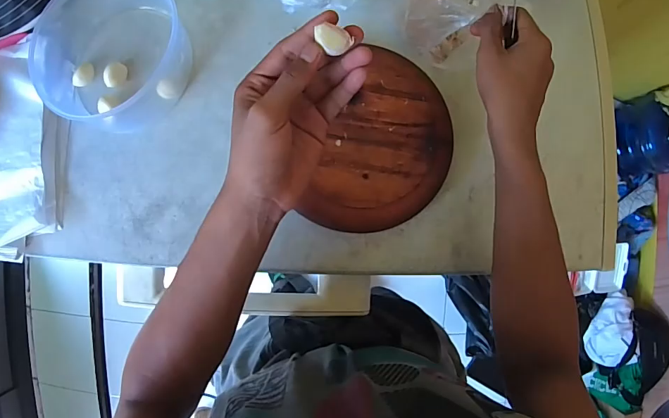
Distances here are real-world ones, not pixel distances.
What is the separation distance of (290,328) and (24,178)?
0.343 m

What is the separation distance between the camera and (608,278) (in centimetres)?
130.3

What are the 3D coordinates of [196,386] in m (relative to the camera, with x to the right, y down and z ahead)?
(-0.120, 0.157, 0.346)

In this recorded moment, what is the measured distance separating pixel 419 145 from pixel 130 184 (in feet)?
0.973

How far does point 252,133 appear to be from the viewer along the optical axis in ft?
0.932

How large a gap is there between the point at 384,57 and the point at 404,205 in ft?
0.494

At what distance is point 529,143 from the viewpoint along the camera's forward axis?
1.084ft

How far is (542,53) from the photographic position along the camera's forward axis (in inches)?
12.58

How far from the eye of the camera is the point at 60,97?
38.3 cm

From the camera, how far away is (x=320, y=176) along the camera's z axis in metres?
0.405

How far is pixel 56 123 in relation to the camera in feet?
1.321

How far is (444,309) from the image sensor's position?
135.8 centimetres

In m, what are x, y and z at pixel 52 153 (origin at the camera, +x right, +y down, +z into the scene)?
(-0.309, -0.060, 0.400)

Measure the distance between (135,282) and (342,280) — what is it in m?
0.228

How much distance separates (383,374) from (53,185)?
38.7 centimetres

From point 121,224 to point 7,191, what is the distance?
15.1cm

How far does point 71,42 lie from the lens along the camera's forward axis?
398 millimetres

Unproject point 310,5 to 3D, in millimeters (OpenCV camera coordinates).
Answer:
(-21, -184, 361)
